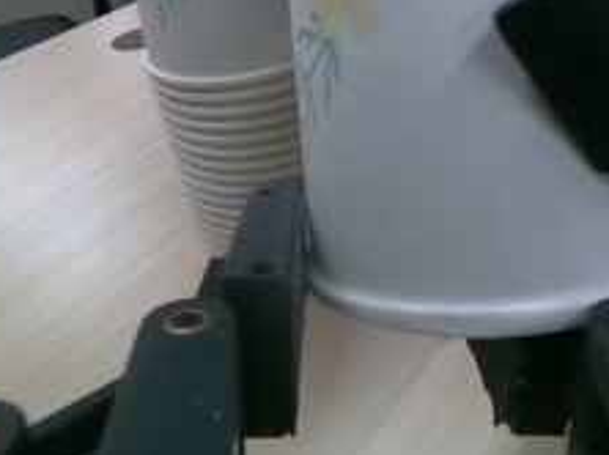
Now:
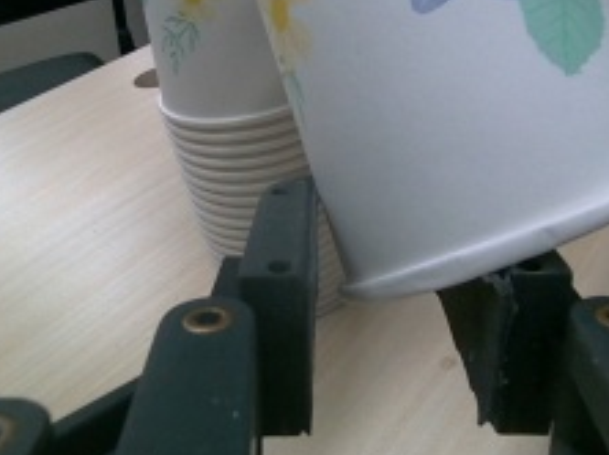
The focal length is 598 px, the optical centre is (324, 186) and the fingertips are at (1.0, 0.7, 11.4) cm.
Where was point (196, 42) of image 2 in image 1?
out of view
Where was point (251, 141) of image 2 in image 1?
[242, 102]
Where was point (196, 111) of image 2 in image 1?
[183, 68]
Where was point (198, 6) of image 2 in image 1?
out of view
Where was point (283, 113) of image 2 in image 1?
[282, 73]
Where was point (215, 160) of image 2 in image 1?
[202, 122]
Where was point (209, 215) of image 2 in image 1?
[195, 180]
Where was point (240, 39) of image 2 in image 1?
out of view
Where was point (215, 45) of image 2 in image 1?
out of view
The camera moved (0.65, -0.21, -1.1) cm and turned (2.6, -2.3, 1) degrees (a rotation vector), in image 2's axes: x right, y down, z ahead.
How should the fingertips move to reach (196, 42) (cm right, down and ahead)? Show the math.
In image 1: out of view, so can't triangulate
Depth ≈ 19.4 cm
Right of the camera = (x - centre x) · depth / focal length = (196 - 324) · 19.4 / 598 = -4.2 cm
Down from the camera = (y - centre y) · depth / focal length = (42 - 186) · 19.4 / 598 = -4.7 cm
From the fingertips = (right, down, depth) - fingertips = (-4.2, -4.7, 19.4) - (1.0, 0.7, 11.4) = (-5.2, -5.4, 8.0) cm
Would closing now pinch that exact spot? no
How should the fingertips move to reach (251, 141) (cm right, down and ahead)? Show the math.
In image 1: (242, 102)
Lens distortion: small
Corrected for the turn = (242, 102) rotated by (-2.6, 2.3, -1) degrees = (266, 131)
Parallax in x = 266 - 251 = 15 px
Pixels from centre = 266 - 324 = -58 px
Depth = (focal length · move right - pixels from centre · move ahead) / parallax = (598 · 0.65 - (-58) · (-1.1)) / 15 = (388.7 - 63.8) / 15 = 324.9 / 15 = 21.7 cm
Right of the camera = (x - centre x) · depth / focal length = (251 - 324) · 21.7 / 598 = -2.6 cm
Down from the camera = (y - centre y) · depth / focal length = (141 - 186) · 21.7 / 598 = -1.6 cm
From the fingertips = (right, down, depth) - fingertips = (-2.6, -1.6, 21.7) - (1.0, 0.7, 11.4) = (-3.6, -2.3, 10.3) cm
Would closing now pinch that exact spot? no
